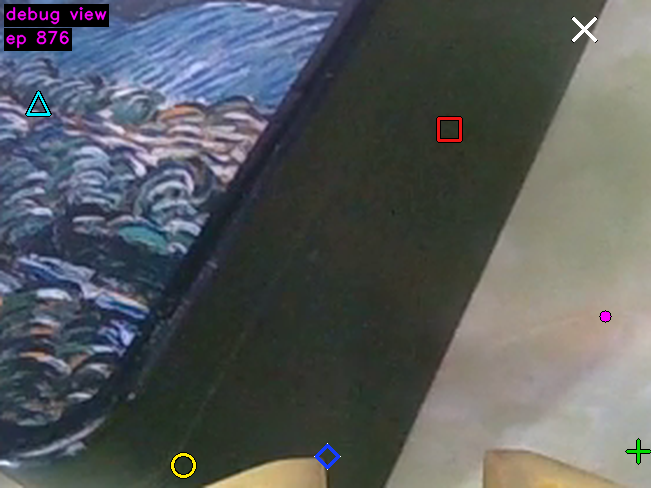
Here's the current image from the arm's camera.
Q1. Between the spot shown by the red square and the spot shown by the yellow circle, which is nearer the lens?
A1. spot shown by the yellow circle

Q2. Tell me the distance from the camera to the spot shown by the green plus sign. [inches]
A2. 7

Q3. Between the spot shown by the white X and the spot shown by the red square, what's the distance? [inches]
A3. 3

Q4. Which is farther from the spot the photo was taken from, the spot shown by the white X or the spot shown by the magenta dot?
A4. spot shown by the white X

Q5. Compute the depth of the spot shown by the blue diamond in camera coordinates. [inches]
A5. 6

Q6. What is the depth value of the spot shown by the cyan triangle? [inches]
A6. 6

